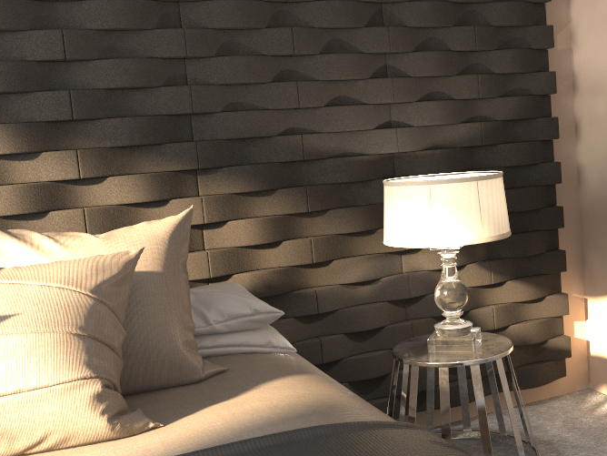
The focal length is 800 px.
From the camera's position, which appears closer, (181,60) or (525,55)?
(181,60)

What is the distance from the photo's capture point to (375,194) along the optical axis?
3.20m

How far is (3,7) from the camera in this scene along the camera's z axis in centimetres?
271

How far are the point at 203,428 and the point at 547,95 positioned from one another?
232cm

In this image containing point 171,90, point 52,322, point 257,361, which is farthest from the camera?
point 171,90

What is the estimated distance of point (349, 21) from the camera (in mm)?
3093

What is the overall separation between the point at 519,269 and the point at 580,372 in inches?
25.8

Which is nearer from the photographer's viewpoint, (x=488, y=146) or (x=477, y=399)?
(x=477, y=399)

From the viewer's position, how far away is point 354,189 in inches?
125

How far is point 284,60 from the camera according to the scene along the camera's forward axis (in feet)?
10.1

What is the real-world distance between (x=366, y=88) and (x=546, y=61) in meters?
0.90

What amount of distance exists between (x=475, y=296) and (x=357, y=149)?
2.72 ft

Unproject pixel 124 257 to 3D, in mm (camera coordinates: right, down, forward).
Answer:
(-457, 75, 2136)

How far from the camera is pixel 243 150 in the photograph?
303 cm

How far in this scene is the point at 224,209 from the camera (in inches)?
118

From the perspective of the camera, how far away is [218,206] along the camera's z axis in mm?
2981

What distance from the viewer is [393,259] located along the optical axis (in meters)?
3.26

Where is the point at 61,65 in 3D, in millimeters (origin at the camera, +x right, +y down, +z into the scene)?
(-808, -546, 2815)

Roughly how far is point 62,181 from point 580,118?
222 cm

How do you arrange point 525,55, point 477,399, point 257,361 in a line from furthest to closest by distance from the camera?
point 525,55 → point 477,399 → point 257,361

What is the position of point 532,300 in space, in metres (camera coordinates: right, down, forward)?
(1.03, 0.33, 3.50)

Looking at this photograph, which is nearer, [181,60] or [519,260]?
[181,60]

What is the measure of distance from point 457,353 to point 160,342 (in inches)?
43.9
